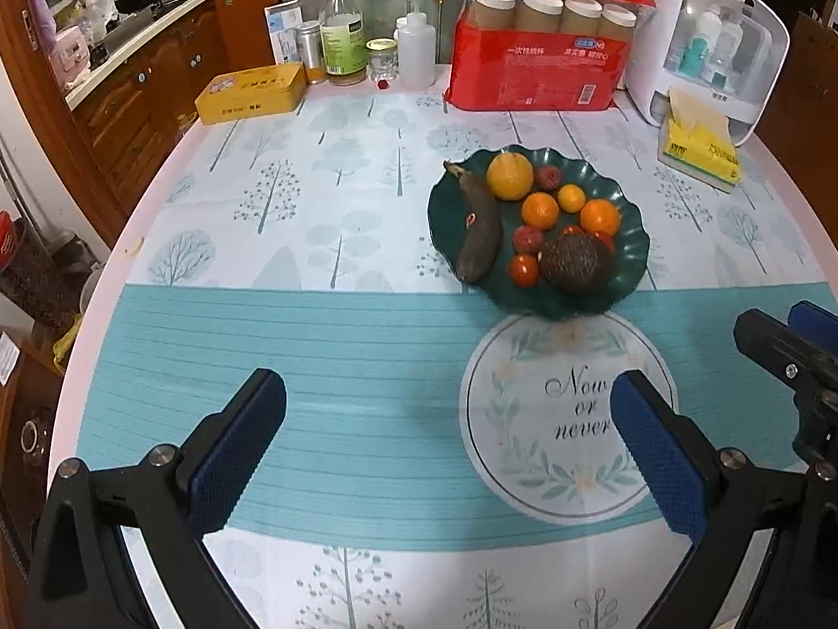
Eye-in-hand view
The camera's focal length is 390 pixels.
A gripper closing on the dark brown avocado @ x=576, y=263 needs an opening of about 2.7 in.
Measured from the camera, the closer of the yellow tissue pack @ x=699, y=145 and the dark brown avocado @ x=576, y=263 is the dark brown avocado.
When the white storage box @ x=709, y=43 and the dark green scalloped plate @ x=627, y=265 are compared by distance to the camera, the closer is the dark green scalloped plate.
